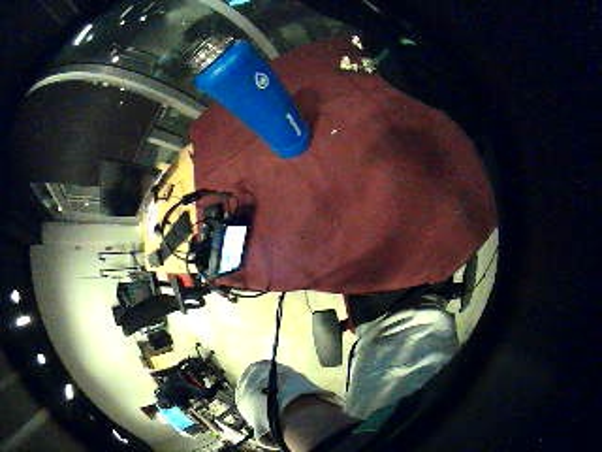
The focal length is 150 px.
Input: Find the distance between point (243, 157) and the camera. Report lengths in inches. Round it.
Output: 15
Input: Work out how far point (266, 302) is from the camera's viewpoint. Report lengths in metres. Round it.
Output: 1.26
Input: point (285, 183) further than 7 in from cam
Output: Yes
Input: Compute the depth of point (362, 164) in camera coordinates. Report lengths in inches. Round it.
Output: 9
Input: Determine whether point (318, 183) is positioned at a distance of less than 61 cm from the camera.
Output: Yes
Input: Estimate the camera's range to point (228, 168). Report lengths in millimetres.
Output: 410
